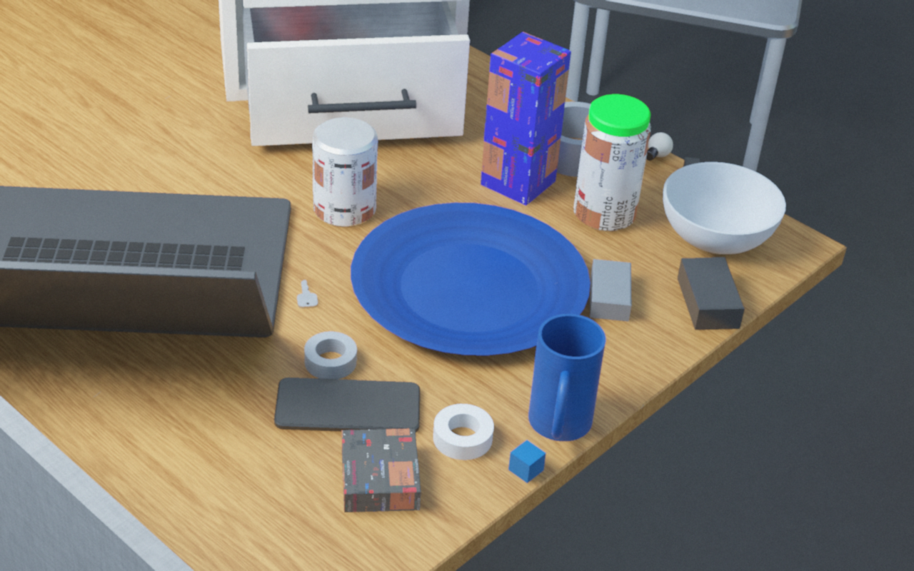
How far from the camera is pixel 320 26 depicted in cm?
188.5

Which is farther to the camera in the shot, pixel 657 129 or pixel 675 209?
pixel 657 129

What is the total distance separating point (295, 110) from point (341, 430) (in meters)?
0.489

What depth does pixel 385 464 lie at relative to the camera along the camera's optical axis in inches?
54.74

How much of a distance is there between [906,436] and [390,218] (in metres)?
1.279

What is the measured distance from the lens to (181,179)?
176.9 centimetres

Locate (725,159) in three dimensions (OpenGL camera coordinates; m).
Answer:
(0.590, 0.277, -3.204)

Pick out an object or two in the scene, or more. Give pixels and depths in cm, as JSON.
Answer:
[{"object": "block", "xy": [610, 290], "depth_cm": 161.2}]

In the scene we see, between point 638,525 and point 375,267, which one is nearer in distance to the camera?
point 375,267

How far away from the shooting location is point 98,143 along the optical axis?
1817 mm

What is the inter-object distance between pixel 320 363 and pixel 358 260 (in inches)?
6.78

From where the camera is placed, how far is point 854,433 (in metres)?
2.567

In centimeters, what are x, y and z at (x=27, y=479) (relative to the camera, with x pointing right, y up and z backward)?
(-34.7, -15.7, -117.9)

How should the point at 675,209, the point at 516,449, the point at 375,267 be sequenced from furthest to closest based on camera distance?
the point at 675,209 → the point at 375,267 → the point at 516,449

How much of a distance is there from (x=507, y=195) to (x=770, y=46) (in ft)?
3.892

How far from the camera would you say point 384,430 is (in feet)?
4.673

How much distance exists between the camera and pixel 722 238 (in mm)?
1656

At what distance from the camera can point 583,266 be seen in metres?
1.648
